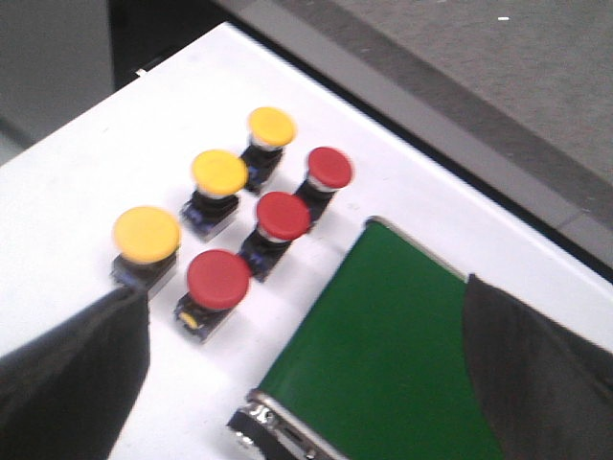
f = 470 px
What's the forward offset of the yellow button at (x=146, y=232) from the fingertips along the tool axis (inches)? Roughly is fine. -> 6 in
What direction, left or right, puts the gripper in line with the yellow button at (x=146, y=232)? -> left
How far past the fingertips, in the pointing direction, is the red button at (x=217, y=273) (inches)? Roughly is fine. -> 6 in
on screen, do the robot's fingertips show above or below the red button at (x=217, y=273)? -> below
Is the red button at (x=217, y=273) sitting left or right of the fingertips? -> left
